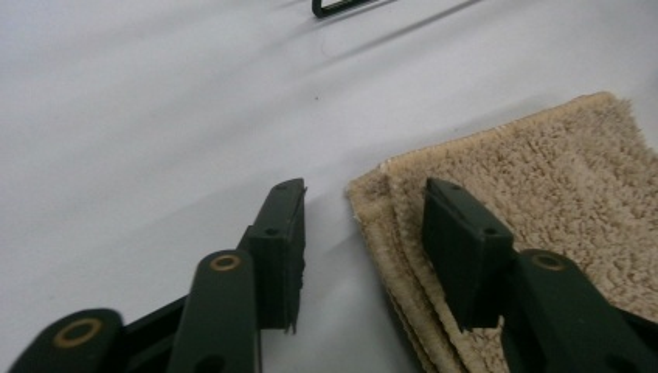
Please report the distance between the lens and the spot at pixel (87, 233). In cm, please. 10.5
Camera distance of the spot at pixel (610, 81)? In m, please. 0.178
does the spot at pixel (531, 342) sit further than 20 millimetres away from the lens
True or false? True.
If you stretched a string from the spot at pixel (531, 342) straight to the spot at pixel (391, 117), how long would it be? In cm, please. 10.2
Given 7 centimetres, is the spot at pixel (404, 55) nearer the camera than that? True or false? False.
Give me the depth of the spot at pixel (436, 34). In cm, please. 17.0
